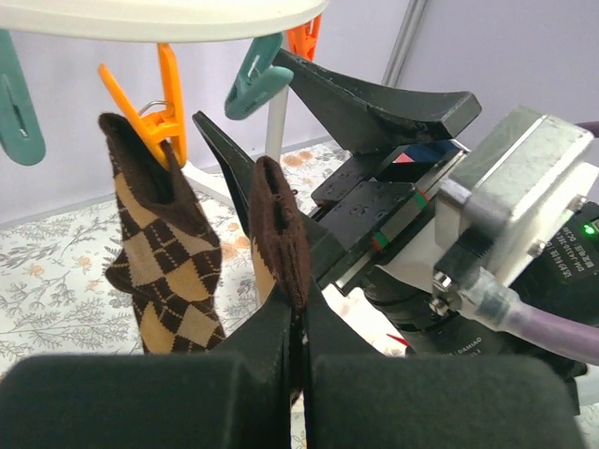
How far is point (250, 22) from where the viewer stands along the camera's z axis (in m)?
0.18

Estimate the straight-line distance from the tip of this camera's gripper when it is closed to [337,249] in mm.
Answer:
21

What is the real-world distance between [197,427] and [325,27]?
0.82 meters

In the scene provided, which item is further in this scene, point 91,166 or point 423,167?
point 91,166

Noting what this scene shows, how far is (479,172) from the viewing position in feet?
0.36

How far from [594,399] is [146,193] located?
28.5 cm

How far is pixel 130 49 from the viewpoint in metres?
0.56

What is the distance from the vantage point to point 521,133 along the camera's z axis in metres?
0.11

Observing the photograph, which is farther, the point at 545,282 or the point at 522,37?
the point at 522,37

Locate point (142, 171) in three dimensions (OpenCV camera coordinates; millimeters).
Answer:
(-67, -23, 174)

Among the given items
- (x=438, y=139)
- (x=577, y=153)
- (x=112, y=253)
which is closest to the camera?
(x=577, y=153)

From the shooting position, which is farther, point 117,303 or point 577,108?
point 577,108

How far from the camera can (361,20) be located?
0.80 meters

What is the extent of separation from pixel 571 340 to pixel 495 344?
105 millimetres

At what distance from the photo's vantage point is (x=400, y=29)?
0.89m

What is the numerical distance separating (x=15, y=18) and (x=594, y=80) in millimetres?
822

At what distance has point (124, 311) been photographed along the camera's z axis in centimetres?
51.8

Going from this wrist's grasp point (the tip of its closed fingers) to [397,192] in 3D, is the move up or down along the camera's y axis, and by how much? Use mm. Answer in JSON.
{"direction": "up", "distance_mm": 34}

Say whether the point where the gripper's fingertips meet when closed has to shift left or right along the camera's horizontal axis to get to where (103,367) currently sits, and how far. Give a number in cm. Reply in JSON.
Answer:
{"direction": "left", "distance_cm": 1.7}

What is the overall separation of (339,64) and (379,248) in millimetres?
759

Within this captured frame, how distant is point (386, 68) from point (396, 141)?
2.735ft

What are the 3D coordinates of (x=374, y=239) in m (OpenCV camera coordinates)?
(0.031, 0.006, 0.163)

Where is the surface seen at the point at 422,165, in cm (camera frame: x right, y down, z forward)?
(6.1, -2.9, 19.8)

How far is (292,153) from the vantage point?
86.2 cm

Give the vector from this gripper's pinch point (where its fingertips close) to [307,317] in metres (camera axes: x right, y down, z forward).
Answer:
(0.002, 0.003, -0.048)

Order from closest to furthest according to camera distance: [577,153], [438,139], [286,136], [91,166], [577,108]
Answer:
1. [577,153]
2. [438,139]
3. [91,166]
4. [577,108]
5. [286,136]

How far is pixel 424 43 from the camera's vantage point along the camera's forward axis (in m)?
0.89
